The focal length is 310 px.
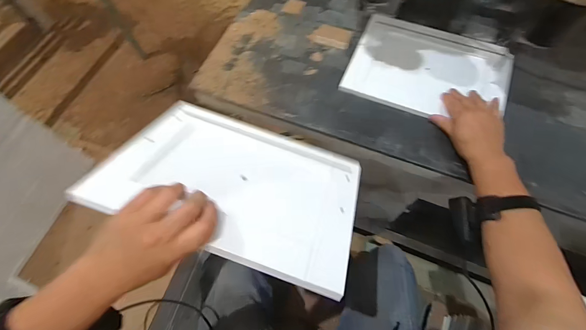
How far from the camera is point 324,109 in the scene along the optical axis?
1.911 feet

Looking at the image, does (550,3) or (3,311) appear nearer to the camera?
(3,311)

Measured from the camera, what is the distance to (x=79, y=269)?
28.1 cm

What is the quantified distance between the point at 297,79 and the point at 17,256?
25.07 inches

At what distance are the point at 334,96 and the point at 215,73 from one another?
24.6 centimetres

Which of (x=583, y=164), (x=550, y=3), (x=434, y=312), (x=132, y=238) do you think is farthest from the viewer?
(x=434, y=312)

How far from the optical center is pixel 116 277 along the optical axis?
0.287m

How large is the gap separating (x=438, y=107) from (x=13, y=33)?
2216 mm

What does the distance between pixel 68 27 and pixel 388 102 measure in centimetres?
197.4

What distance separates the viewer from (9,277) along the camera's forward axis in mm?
577

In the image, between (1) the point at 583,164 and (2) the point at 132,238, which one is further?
(1) the point at 583,164

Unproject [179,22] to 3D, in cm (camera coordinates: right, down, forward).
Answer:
(-62.5, -78.1, 168.5)

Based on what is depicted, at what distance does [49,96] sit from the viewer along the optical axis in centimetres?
150.4

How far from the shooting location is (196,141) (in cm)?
41.7

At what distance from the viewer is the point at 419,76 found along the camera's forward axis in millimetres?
600

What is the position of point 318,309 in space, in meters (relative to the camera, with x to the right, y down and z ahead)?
(0.090, 0.505, 1.071)

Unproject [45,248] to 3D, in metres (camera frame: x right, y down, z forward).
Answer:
(-0.507, 0.172, 0.627)

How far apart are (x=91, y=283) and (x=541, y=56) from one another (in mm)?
833

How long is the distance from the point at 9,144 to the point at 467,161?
759 mm

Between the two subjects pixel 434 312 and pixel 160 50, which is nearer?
pixel 434 312

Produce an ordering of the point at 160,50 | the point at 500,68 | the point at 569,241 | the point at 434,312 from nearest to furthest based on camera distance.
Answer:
1. the point at 500,68
2. the point at 569,241
3. the point at 434,312
4. the point at 160,50

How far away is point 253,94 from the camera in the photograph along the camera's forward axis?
588mm

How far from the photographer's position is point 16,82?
146.6 cm
